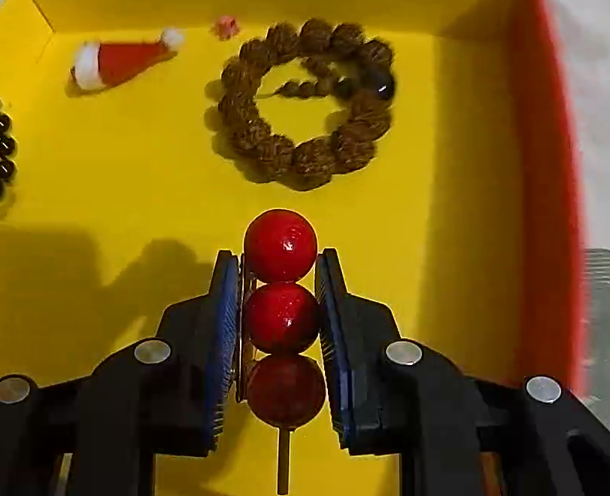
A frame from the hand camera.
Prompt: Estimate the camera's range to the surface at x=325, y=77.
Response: 22.3cm

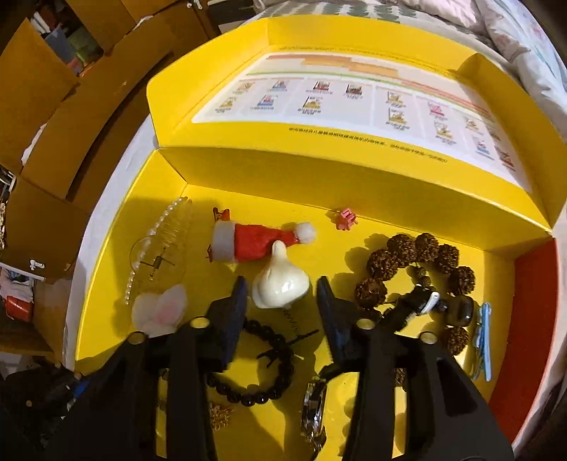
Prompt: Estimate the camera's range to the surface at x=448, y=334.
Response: 9.0cm

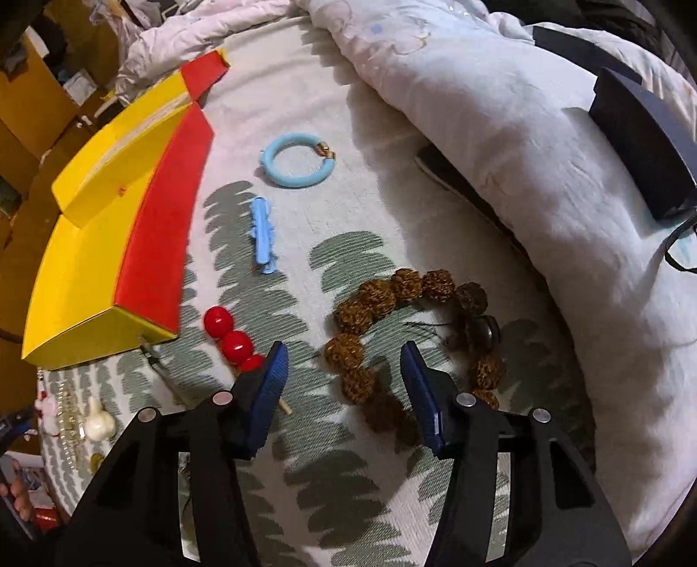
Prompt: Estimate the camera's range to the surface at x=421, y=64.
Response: 14.2cm

